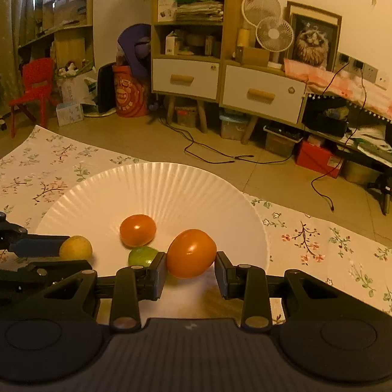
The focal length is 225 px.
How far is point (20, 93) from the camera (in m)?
1.520
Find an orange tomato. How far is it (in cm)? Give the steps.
Location: (191, 252)
Edge pixels: (172, 275), (207, 234)
Size in the image = √((207 - 172)² + (275 - 234)²) = 54 px
True size ≈ 3.5 cm
Depth = focal length × true size / size in the image = 225 × 3.5 / 54 = 14.6 cm
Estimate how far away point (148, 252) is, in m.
0.181
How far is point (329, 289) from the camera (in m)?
0.066
